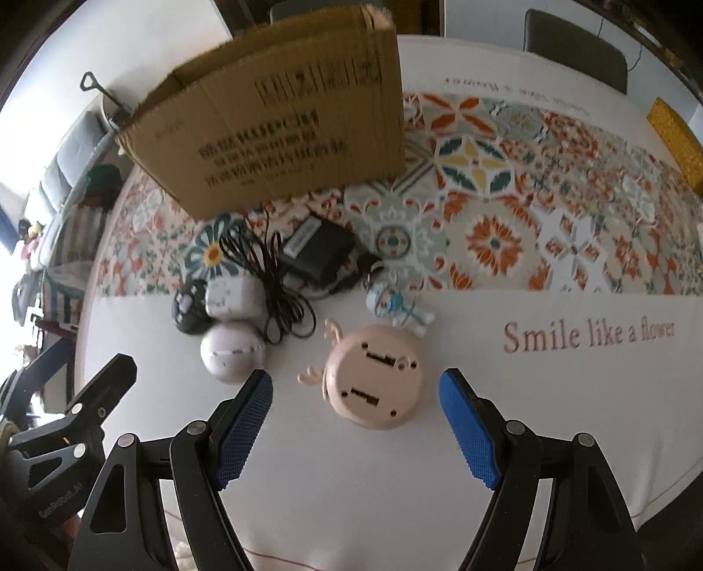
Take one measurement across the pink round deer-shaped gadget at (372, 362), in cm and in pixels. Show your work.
Actual size: about 6.8 cm
Opposite edges: (344, 418), (392, 326)
Size in pixels = sqrt((392 - 344)^2 + (418 - 326)^2) = 104 px
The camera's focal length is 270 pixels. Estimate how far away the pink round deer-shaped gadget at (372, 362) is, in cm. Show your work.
Distance from the camera = focal length * actual size / size in pixels = 270 * 6.8 / 104 = 17.7 cm
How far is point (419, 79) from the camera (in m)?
0.297
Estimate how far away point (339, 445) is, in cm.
18.7
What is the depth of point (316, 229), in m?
0.207
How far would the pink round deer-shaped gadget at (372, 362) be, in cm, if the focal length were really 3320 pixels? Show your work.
Distance from the camera = focal length * actual size / size in pixels = 3320 * 6.8 / 104 = 217.1 cm
